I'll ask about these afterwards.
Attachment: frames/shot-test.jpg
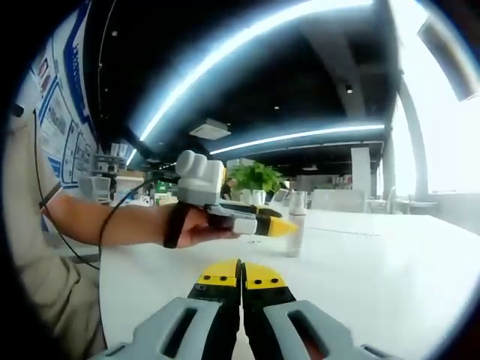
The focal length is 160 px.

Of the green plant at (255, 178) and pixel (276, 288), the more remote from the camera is the green plant at (255, 178).
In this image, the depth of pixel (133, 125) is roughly 141.2 inches.
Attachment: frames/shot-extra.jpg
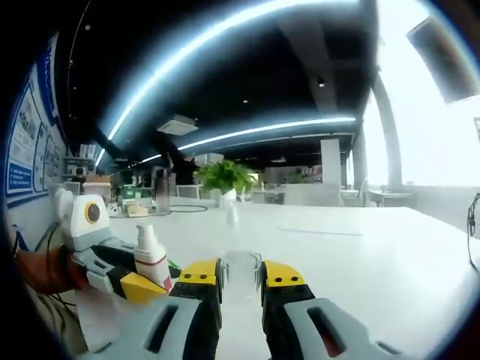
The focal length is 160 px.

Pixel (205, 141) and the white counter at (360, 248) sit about 197.4 inches from each other.
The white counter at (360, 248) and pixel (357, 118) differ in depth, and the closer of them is the white counter at (360, 248).
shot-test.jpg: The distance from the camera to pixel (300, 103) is 110.0 inches.
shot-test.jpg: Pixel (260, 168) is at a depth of 38.8 inches.
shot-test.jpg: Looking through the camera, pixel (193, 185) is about 8.3 inches away.
